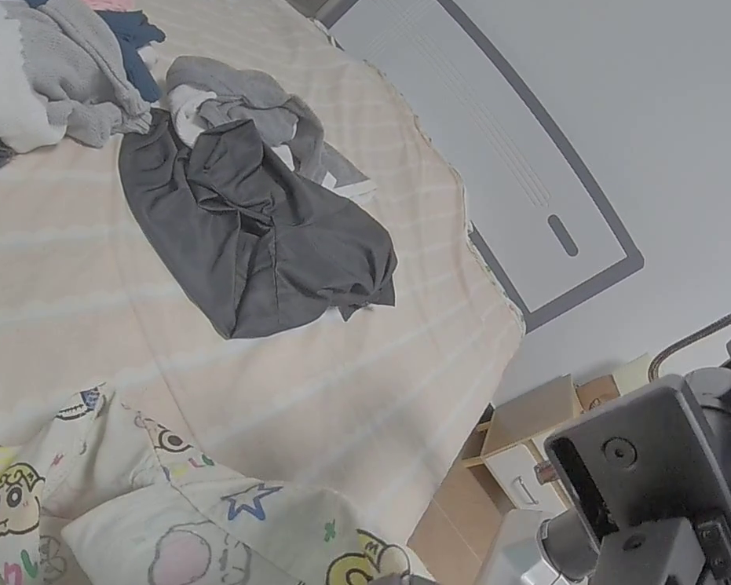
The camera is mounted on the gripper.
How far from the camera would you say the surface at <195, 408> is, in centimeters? 33.8
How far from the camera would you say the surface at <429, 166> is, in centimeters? 111.8
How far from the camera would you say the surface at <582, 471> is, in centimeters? 10.9
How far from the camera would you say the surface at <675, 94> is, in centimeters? 106.7
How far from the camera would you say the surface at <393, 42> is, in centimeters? 145.5
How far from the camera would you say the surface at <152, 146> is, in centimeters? 48.0
